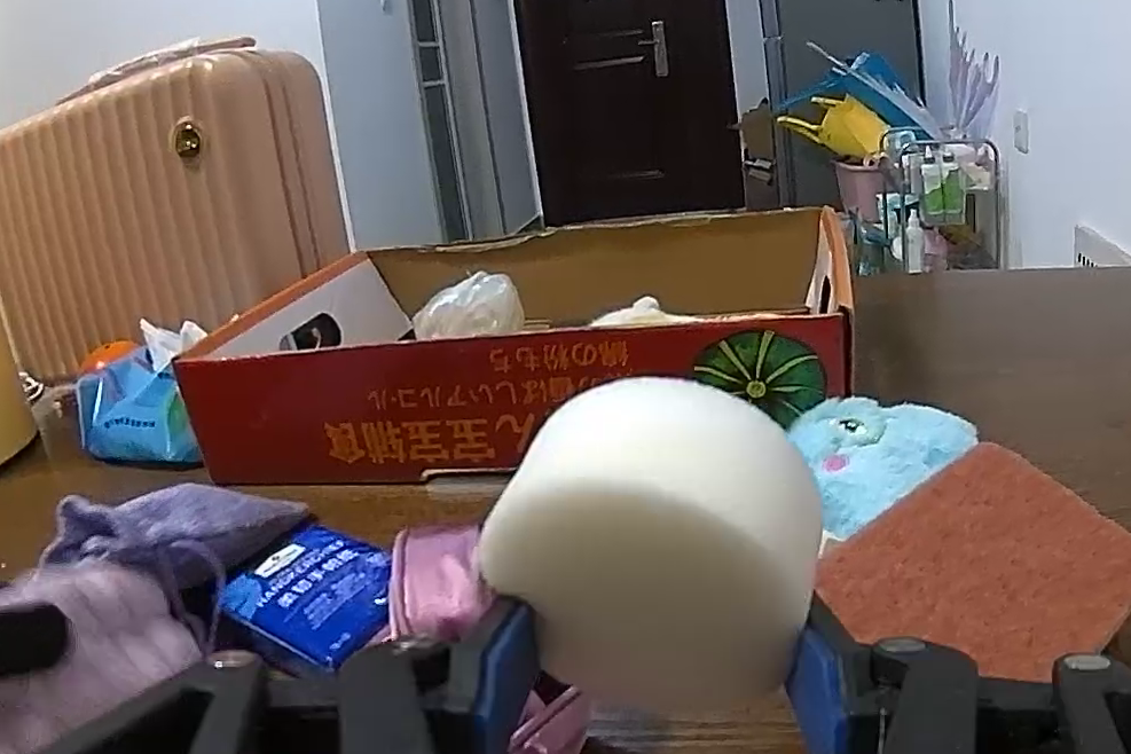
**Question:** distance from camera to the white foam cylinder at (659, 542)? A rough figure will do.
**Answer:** 12cm

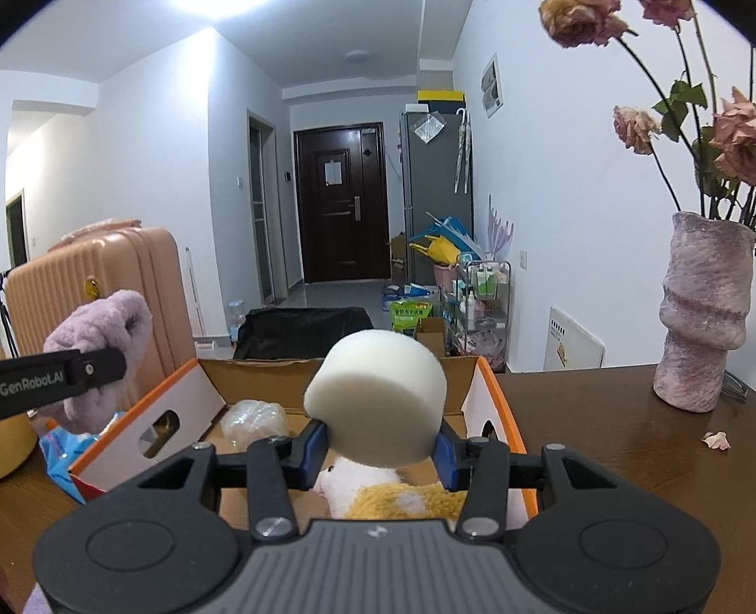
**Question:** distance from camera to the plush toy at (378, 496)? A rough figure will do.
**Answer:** 20cm

